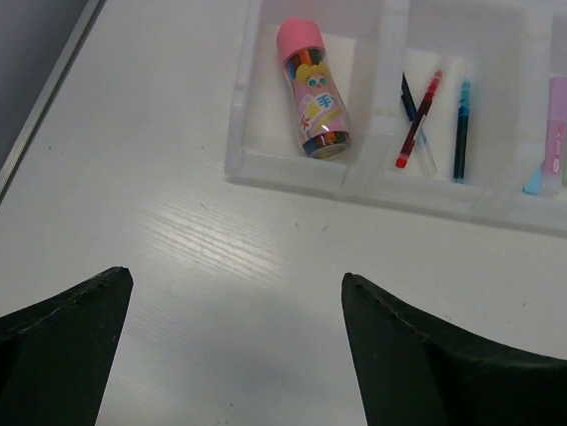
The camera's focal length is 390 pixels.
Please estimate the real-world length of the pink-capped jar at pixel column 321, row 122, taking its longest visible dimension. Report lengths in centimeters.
13 cm
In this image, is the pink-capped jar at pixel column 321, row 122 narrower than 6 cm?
yes
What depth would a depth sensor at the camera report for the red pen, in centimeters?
36 cm
